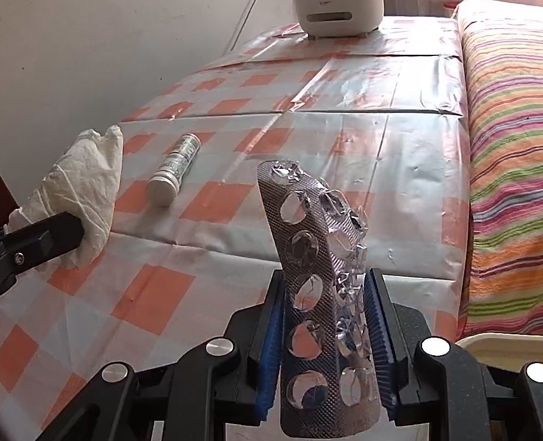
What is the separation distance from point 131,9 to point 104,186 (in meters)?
0.823

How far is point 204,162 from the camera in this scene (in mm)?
388

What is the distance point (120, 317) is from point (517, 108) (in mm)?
477

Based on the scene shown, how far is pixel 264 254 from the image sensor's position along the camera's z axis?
0.842 ft

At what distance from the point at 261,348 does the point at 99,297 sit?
232 millimetres

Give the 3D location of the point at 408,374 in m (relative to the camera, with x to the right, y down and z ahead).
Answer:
(0.030, 0.036, 0.070)

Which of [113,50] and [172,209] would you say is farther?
[113,50]

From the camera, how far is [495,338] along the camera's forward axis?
0.479 ft

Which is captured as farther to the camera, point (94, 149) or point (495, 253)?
point (495, 253)

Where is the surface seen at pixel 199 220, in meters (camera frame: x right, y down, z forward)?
(-0.064, 0.000, 0.307)

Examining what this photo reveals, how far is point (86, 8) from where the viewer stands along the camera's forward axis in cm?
62.0

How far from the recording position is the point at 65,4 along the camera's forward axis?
0.569 metres

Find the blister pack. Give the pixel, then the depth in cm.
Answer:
(323, 290), 10.0 cm

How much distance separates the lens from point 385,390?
72mm

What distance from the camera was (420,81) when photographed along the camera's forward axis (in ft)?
1.446

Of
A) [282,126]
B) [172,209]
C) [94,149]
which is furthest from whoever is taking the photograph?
[282,126]

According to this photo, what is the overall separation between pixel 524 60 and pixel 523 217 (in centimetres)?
41.9

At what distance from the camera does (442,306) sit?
185mm
